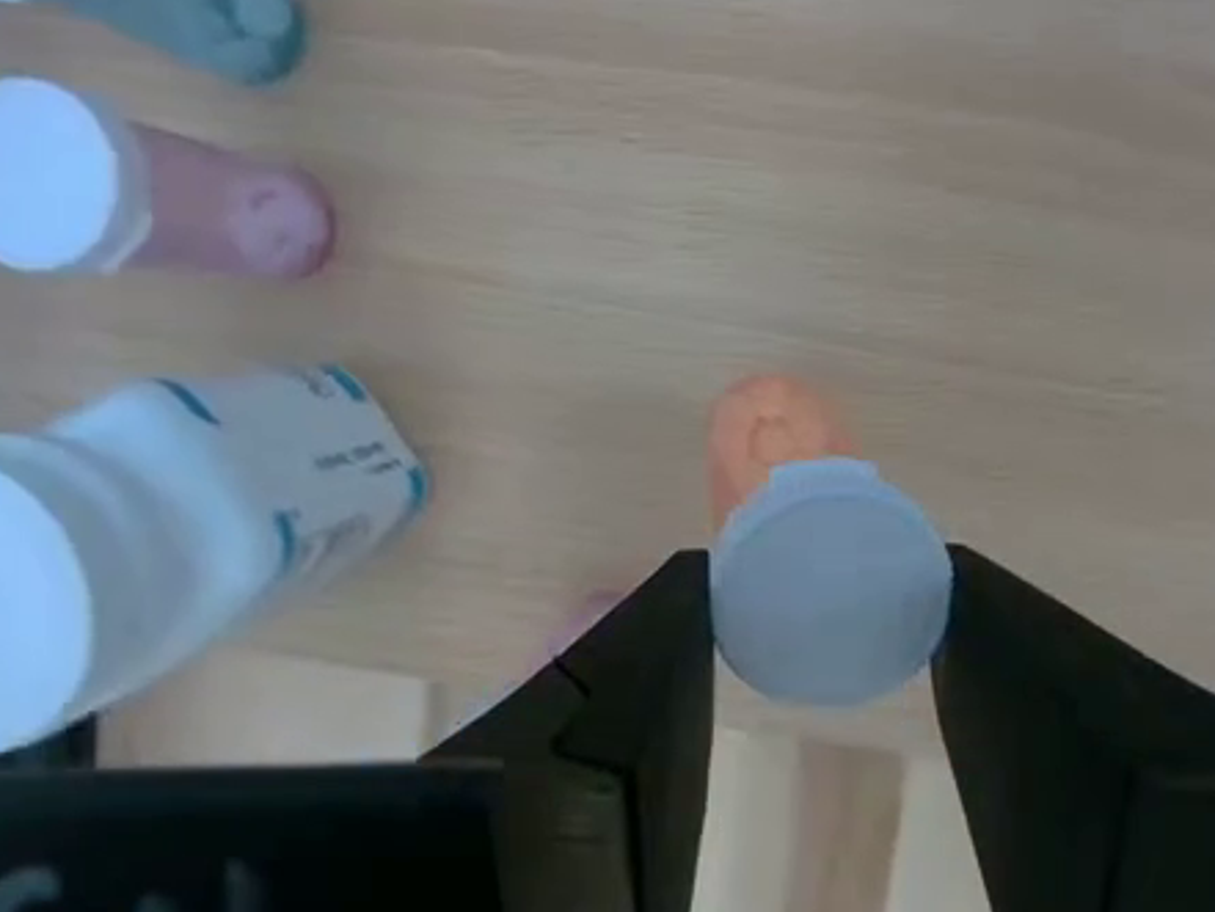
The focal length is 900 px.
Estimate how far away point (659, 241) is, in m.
0.177
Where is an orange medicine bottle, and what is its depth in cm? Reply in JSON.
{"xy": [770, 431], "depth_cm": 14.9}
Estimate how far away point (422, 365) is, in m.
0.184
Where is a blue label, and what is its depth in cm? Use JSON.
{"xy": [287, 535], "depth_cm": 13.6}
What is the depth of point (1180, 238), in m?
0.169
